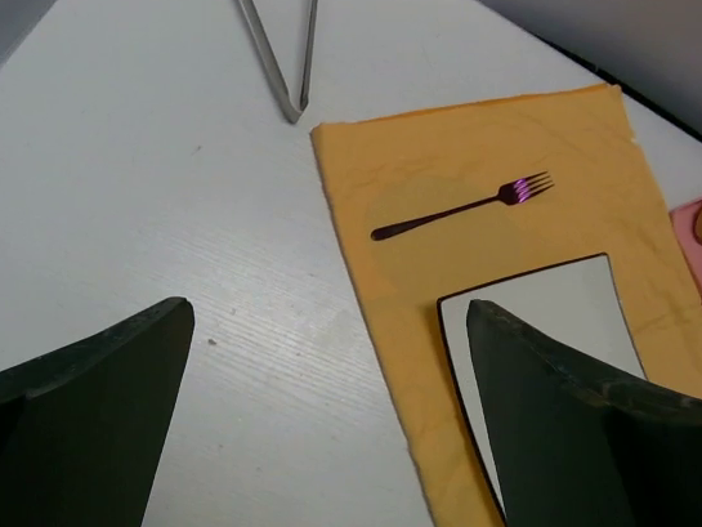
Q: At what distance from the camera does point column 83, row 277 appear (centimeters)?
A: 38.3 cm
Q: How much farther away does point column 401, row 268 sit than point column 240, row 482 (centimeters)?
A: 8.9 cm
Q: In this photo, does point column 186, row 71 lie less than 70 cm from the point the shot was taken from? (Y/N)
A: Y
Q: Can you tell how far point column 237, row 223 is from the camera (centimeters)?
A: 43.3 cm
